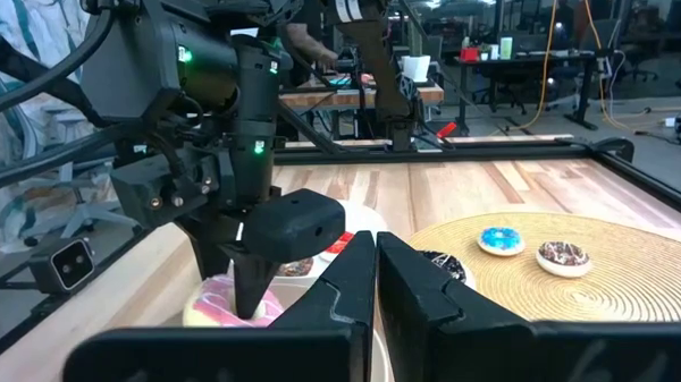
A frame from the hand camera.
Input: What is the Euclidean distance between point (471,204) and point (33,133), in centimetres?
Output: Straight line: 247.7 centimetres.
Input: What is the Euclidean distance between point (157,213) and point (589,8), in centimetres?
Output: Straight line: 479.6 centimetres.
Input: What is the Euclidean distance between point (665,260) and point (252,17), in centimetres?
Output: Straight line: 46.7 centimetres.
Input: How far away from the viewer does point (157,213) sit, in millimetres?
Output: Depth: 222 millimetres.
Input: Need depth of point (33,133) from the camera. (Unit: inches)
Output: Its depth is about 81.8 inches.
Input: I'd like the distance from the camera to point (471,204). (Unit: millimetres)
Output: 548 millimetres from the camera.
